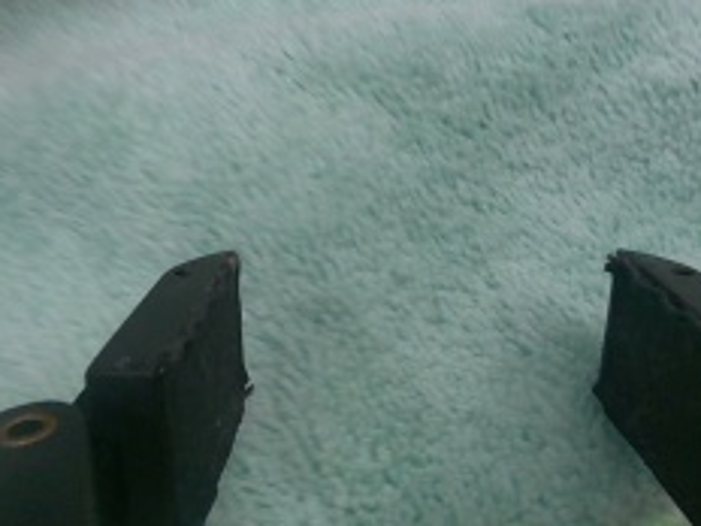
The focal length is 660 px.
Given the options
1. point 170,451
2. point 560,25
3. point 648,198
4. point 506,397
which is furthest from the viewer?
point 560,25

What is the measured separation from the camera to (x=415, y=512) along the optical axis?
0.286ft

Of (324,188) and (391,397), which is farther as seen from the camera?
(324,188)

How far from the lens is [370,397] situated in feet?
0.32

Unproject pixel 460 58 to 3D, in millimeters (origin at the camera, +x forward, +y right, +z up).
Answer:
(144, 24, 45)

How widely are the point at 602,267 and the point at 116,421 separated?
0.257ft

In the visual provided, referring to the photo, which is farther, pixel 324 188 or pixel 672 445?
pixel 324 188

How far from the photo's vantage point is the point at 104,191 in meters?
0.13

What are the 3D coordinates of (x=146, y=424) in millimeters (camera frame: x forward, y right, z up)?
(68, -21, -17)

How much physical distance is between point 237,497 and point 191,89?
0.305ft

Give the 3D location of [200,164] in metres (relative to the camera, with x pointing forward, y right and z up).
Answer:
(0.130, -0.029, 0.019)

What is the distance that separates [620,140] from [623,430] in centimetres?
6.3

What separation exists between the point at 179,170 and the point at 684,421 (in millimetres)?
98

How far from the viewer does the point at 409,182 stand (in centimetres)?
12.3

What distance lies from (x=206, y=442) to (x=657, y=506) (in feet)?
0.20

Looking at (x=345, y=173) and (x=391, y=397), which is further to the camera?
(x=345, y=173)

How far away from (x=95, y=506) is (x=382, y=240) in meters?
0.07

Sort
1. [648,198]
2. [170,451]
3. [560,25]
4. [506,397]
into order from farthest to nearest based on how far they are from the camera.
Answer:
[560,25] > [648,198] > [506,397] > [170,451]

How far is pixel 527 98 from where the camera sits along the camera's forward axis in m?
0.14

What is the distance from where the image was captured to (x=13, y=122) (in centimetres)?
14.9

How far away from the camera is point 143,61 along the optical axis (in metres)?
0.16

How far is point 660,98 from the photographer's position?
13.3 centimetres

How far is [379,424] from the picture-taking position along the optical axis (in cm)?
9.4
